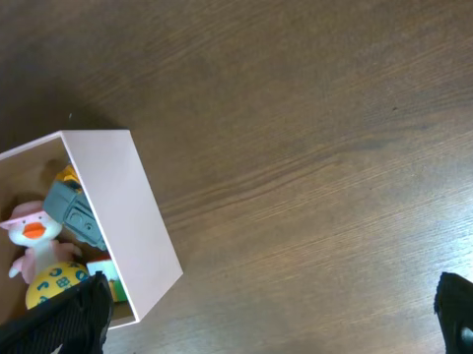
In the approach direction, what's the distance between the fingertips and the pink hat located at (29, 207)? 245 mm.
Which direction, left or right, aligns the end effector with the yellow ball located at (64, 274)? Left.
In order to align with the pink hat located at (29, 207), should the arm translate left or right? Left.
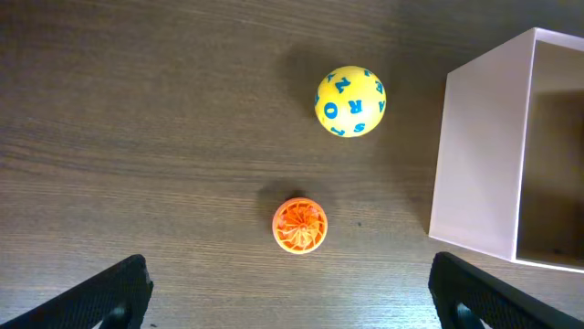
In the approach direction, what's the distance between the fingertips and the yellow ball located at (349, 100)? 180 mm.
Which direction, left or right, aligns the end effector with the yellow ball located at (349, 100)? Right.
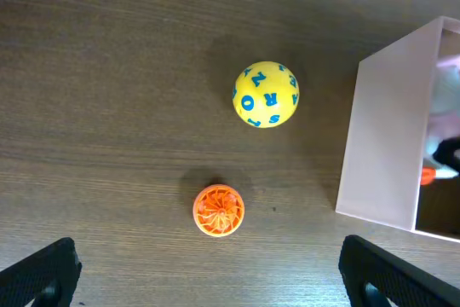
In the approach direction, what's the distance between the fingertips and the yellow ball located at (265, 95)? 180 mm.
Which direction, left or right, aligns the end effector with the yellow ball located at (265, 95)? Right.
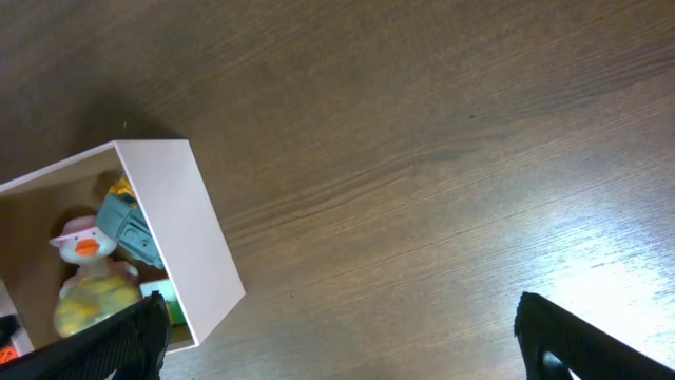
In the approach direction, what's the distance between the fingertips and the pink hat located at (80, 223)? 244 mm.
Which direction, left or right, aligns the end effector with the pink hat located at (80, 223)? Left.
